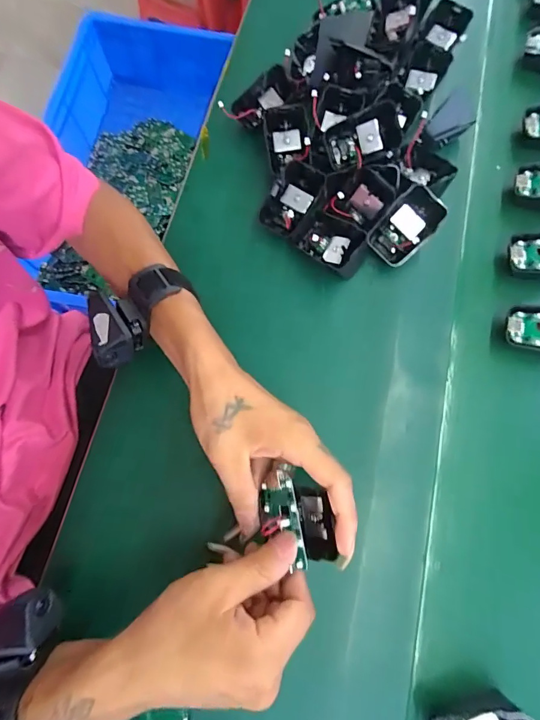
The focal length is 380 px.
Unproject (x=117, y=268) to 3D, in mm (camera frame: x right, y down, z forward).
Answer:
(-132, -79, 324)

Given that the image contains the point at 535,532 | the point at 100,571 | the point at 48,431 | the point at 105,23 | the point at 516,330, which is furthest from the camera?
the point at 105,23

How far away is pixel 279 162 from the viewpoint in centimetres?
38.8

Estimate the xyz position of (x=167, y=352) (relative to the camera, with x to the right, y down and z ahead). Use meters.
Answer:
(-0.083, -0.007, 0.307)

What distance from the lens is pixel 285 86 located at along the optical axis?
1.281 ft

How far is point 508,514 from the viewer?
25.20 inches

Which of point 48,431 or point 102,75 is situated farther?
point 102,75

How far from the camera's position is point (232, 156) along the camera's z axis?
401 mm

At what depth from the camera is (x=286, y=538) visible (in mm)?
255

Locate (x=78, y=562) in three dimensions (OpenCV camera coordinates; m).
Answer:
(-0.150, 0.159, 0.303)

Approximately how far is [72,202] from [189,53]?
29.26 inches

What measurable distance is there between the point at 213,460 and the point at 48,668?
162mm

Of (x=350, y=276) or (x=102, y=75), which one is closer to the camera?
(x=350, y=276)

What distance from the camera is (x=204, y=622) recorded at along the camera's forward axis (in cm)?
21.9

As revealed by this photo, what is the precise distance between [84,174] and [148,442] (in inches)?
9.59

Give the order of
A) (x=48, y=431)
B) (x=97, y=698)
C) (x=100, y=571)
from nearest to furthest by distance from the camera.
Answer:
(x=97, y=698) → (x=100, y=571) → (x=48, y=431)

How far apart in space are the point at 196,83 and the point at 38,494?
3.032 ft

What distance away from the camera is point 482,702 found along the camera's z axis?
27.6 cm

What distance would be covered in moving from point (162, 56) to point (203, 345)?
901 millimetres

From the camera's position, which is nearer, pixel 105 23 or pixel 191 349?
pixel 191 349

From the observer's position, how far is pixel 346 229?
347mm

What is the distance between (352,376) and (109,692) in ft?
0.907

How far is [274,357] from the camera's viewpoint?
1.208 feet
